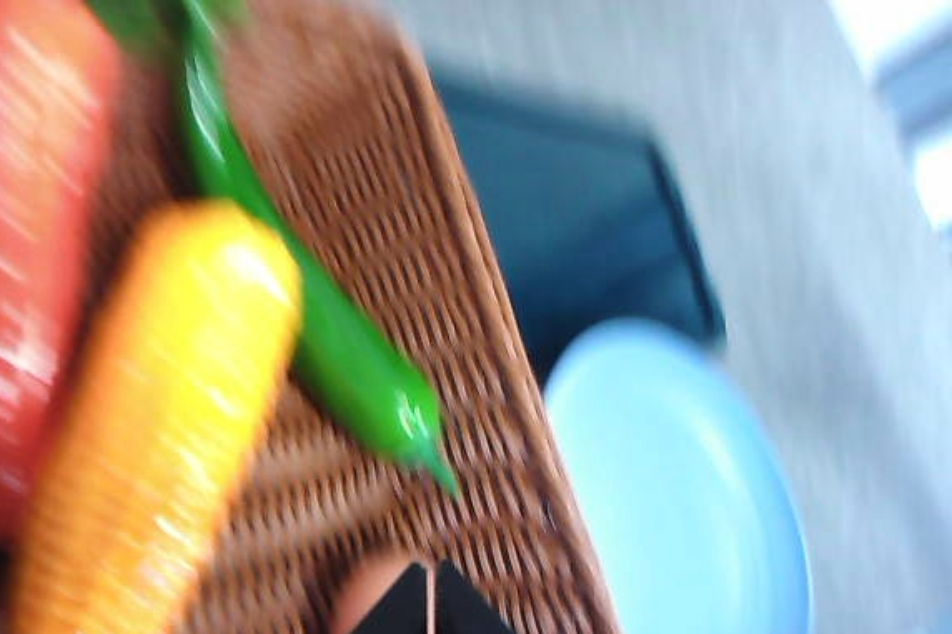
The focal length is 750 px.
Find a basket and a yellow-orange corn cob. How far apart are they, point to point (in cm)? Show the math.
Basket: at (340, 117), depth ≈ 28.8 cm
Yellow-orange corn cob: at (195, 331), depth ≈ 19.7 cm
Difference in the image plane ≈ 9.3 cm
Depth difference = 28.8 − 19.7 = 9.1 cm
Straight-line distance = √(difference in the image plane² + depth difference²) = √(9.3² + 9.1²) = 13.0 cm
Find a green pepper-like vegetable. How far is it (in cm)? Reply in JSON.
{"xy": [370, 386], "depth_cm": 24.6}
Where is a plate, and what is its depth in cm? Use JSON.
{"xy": [669, 456], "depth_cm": 40.5}
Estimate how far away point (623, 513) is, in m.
0.368
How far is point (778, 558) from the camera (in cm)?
41.9
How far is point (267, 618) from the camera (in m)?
0.235
